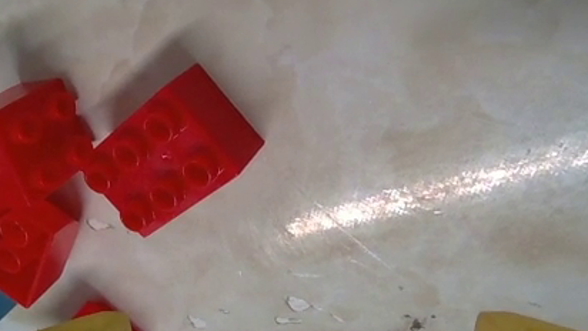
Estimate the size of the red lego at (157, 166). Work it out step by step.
Real span ~ 4.9 cm
Opposite edges: (115, 203), (231, 104)
Span in the image = sqrt((231 - 115)**2 + (203 - 104)**2) = 153 px
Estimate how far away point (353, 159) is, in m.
0.164
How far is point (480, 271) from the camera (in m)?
0.167
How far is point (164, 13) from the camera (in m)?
0.163
